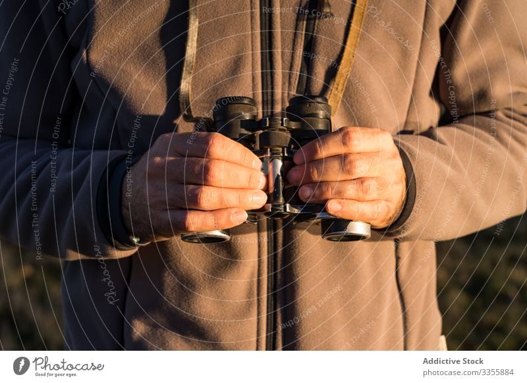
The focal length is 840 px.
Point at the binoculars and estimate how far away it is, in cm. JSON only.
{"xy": [280, 161], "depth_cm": 68.9}
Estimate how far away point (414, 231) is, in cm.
74.5
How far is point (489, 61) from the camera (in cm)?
78.2
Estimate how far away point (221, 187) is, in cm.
67.8
